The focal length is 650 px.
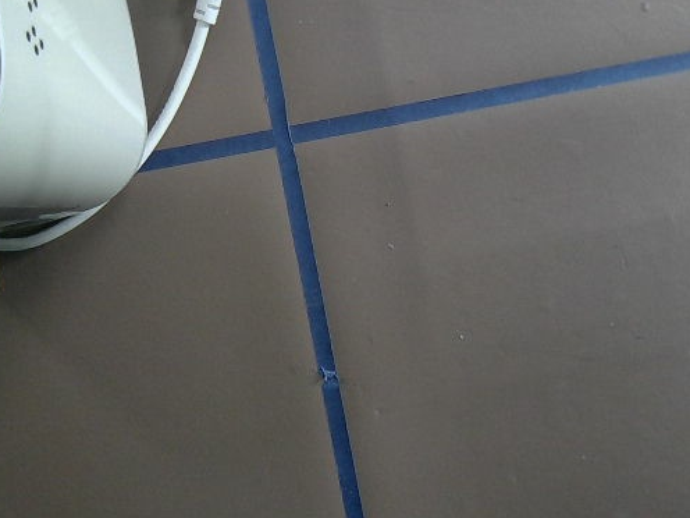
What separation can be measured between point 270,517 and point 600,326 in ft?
0.69

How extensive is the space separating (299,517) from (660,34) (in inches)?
12.91

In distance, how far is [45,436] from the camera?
352 mm

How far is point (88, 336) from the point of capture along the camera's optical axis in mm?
349

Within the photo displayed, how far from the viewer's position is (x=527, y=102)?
13.70 inches

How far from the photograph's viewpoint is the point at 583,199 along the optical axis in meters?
0.35

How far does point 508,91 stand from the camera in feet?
1.14

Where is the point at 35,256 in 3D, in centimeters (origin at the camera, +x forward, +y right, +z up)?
(34.5, -16.6, 0.1)

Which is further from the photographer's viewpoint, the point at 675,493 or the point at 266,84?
the point at 675,493

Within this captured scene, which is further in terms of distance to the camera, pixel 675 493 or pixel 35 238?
pixel 675 493

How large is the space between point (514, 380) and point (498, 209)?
0.10 metres

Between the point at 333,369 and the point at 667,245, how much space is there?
7.69 inches

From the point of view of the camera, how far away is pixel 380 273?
1.156ft

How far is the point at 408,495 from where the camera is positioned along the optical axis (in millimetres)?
361

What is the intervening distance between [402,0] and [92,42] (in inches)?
6.48

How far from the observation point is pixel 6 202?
0.22 metres

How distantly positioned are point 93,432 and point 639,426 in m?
0.30

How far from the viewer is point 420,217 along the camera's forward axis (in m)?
0.35

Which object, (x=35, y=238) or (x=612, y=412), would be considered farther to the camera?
(x=612, y=412)

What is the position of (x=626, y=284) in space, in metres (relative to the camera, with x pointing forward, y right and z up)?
(0.357, 0.155, -0.014)

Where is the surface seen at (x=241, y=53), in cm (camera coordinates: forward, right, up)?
(34.1, -5.5, 10.9)
